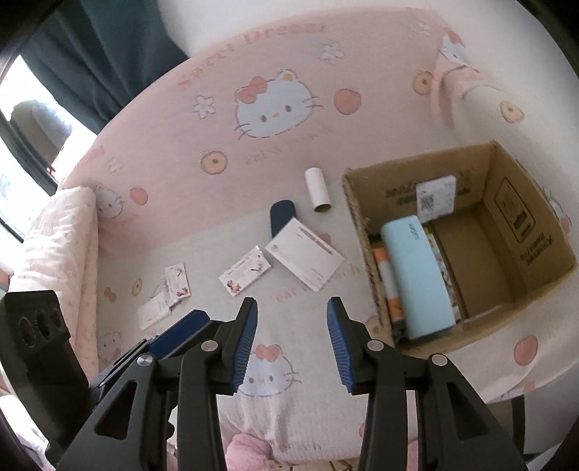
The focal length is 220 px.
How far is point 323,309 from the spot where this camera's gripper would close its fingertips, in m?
0.290

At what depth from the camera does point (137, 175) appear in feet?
1.631

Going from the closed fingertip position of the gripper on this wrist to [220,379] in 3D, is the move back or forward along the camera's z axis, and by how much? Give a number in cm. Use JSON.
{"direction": "back", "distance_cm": 6.4}

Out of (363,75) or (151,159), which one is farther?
(151,159)

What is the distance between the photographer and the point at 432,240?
0.356 meters

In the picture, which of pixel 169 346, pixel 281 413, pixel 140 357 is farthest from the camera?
pixel 281 413

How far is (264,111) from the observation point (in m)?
0.436

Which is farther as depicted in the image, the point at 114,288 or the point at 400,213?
the point at 114,288

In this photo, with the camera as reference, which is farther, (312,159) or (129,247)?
(129,247)

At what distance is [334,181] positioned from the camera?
0.540m

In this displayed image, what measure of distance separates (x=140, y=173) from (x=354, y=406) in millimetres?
734

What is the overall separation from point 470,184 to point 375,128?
0.278 m

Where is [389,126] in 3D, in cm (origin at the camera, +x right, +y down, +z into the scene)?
(24.5, -29.5, 46.0)

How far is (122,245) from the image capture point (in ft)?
2.110

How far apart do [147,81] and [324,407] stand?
827 mm

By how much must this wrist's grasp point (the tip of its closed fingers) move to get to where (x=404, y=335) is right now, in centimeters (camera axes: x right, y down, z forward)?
(13.5, 7.3, 9.8)

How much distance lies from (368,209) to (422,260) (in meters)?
0.122

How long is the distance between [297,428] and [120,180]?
2.477ft

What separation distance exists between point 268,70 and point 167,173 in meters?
0.365

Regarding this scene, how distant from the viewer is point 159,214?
0.589m

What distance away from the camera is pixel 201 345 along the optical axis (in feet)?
0.251

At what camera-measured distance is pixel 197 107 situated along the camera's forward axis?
405 mm

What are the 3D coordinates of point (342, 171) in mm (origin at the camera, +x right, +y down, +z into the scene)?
(128, -184, 535)

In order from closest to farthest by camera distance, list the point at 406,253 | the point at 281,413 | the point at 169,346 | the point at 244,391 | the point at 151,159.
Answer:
the point at 169,346, the point at 406,253, the point at 281,413, the point at 244,391, the point at 151,159

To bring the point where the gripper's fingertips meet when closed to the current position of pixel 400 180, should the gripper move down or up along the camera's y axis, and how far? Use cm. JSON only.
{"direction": "up", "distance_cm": 13.0}

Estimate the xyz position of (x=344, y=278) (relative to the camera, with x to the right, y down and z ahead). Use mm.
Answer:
(102, 65, 418)

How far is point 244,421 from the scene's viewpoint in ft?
1.064
